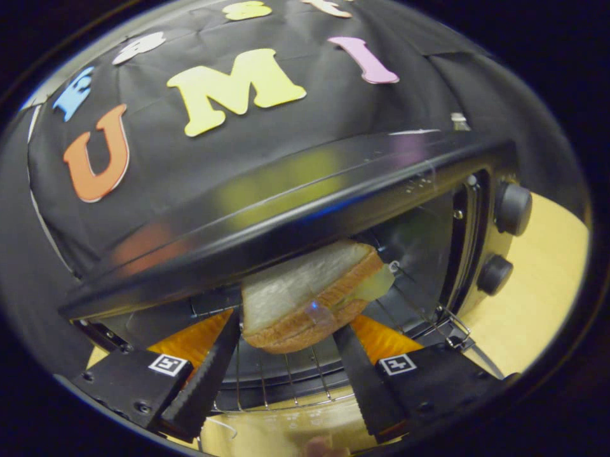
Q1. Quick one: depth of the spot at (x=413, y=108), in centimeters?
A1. The spot at (x=413, y=108) is at a depth of 51.1 cm.

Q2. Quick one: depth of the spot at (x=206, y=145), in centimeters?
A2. The spot at (x=206, y=145) is at a depth of 42.3 cm.

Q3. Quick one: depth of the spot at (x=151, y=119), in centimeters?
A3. The spot at (x=151, y=119) is at a depth of 35.4 cm.

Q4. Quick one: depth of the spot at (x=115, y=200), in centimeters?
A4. The spot at (x=115, y=200) is at a depth of 37.0 cm.

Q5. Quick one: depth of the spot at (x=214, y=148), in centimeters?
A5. The spot at (x=214, y=148) is at a depth of 43.0 cm.

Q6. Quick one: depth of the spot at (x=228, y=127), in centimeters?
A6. The spot at (x=228, y=127) is at a depth of 42.6 cm.

